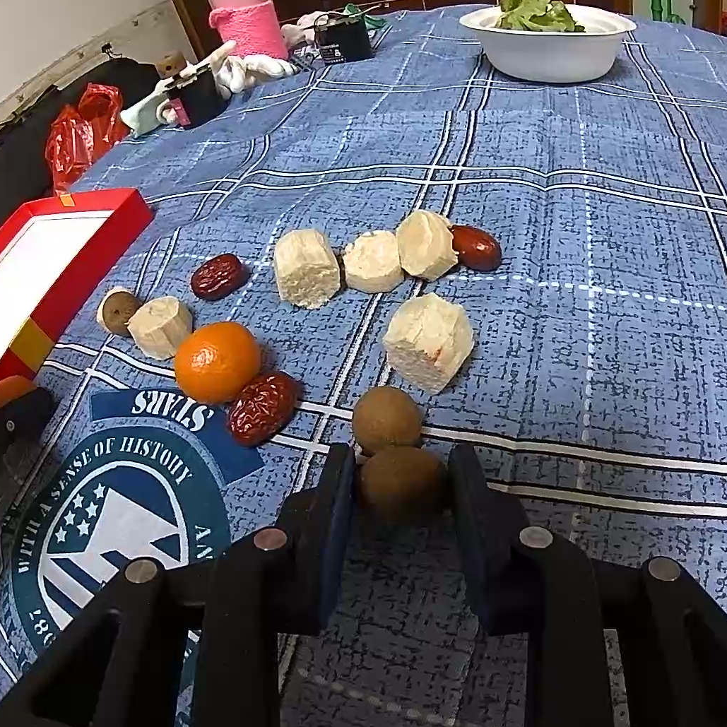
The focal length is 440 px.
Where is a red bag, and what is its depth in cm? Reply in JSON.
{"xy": [90, 128], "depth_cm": 71.6}
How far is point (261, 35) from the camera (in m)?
0.43
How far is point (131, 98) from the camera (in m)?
1.04
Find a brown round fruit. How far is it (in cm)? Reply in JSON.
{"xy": [385, 418], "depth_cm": 12.6}
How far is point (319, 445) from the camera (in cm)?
14.5
